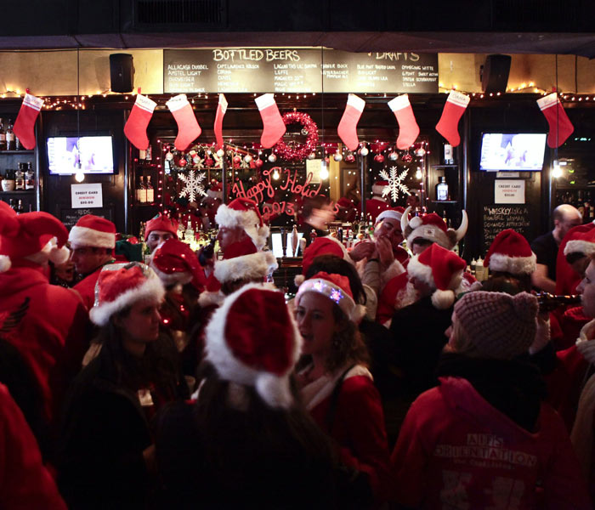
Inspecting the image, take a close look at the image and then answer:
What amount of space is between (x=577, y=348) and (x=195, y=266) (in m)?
2.29

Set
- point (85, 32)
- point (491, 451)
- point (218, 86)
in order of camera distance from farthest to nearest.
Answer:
point (218, 86) > point (85, 32) > point (491, 451)

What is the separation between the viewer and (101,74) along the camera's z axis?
7.70 metres

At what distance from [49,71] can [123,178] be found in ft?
5.64

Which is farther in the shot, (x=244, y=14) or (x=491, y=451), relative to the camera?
(x=244, y=14)

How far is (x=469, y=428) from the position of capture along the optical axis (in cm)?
171

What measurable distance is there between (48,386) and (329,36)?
279 centimetres

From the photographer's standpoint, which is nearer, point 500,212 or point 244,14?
point 244,14

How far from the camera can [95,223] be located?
3.69 metres

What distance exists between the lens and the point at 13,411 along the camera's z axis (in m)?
1.44

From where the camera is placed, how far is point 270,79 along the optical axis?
7395mm

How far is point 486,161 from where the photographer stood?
7.77 meters

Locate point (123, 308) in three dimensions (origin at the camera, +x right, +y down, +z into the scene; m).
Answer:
(-0.64, 0.20, 2.21)

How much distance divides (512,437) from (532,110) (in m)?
7.01

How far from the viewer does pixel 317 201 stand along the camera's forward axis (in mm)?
7125

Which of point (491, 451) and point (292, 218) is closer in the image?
point (491, 451)

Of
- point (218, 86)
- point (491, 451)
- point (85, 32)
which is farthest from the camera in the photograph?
point (218, 86)

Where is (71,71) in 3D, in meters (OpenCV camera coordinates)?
(-2.93, -2.38, 7.80)

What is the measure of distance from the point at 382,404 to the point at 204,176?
5912 mm

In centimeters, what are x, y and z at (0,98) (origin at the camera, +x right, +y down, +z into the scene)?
(-372, -196, 753)

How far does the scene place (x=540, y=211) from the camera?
7.95 meters

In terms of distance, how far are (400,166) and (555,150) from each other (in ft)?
6.54

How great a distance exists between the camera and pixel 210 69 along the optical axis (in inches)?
291
